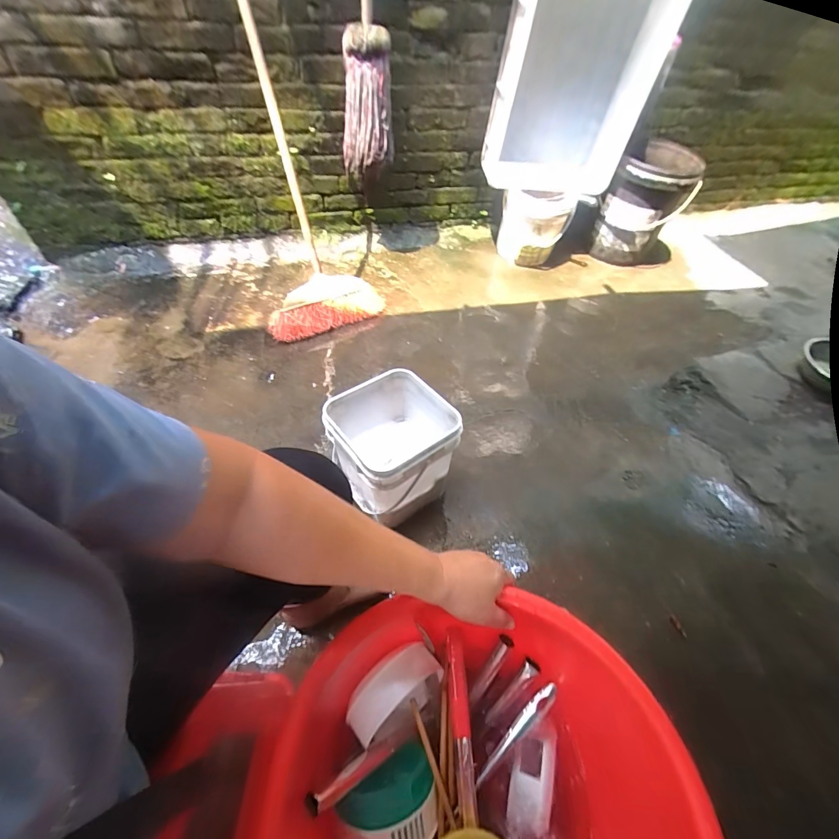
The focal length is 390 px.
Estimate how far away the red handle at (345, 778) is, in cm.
43.1
